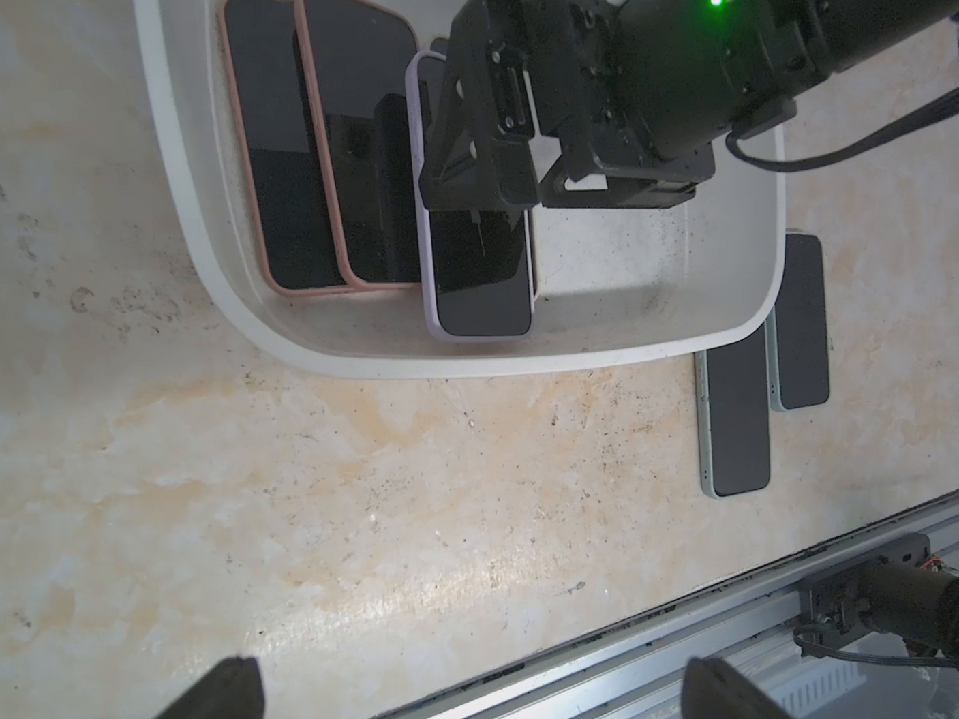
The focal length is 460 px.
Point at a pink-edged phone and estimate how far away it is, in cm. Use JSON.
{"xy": [258, 20], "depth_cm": 24.1}
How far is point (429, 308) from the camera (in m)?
0.258
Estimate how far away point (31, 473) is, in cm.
21.9
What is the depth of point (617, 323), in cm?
33.9
